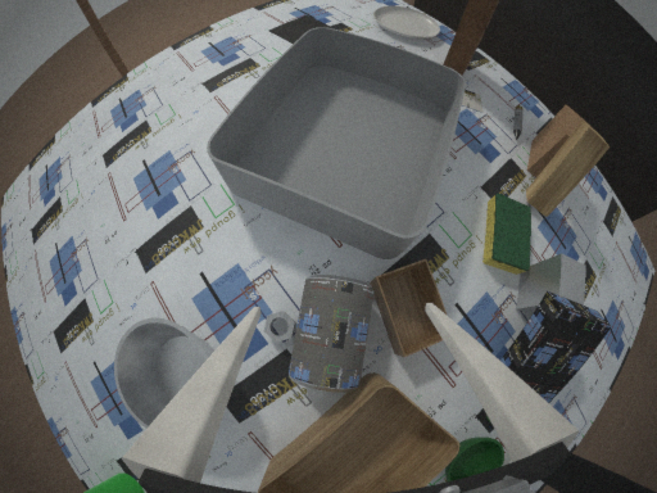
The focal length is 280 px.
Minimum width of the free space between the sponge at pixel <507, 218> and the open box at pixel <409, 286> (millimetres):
98mm
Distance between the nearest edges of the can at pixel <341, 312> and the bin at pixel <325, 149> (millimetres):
45mm
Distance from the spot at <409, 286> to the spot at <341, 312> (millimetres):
119mm
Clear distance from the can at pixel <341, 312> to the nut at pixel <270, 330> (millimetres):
10mm
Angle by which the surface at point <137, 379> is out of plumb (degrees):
14 deg
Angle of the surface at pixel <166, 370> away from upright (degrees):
90 deg
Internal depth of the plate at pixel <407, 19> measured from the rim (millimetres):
15mm
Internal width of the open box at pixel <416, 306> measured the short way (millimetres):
59mm
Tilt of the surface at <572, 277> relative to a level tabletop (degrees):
0 deg
